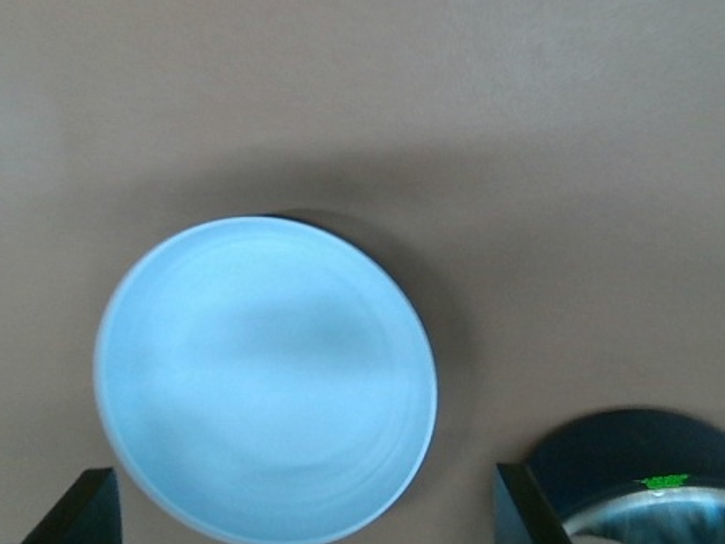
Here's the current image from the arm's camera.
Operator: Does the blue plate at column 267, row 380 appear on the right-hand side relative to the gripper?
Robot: no
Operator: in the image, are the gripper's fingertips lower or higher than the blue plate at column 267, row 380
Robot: lower
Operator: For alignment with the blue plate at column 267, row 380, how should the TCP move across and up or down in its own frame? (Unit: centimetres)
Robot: 3.7 to the left / 4.8 down
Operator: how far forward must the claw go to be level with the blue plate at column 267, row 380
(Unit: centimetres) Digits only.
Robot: 22.1
